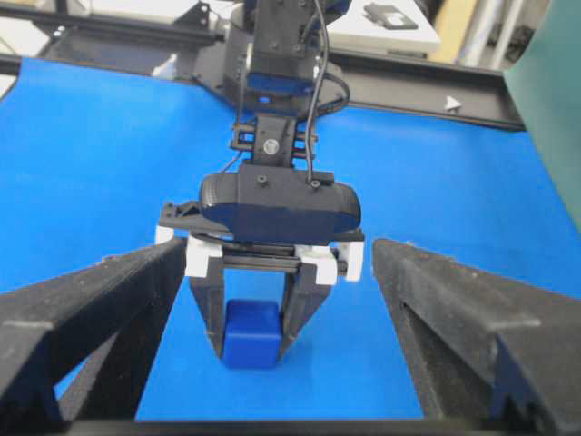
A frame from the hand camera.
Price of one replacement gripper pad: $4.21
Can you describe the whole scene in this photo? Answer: A robot arm with a dark body and a two-fingered gripper reaches down over a bright blue surface, with a small blue block between its fingertips. Two dark, blurry gripper fingers of the camera's own gripper come in from the lower left and lower right. A dark rail or ledge runs behind the blue surface, and there is a green area at the right edge.
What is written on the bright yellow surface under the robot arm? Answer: The surface is blue, not yellow.
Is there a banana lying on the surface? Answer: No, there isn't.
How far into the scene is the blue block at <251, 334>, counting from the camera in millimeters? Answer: ~420 millimeters.
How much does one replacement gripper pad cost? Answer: $4.21
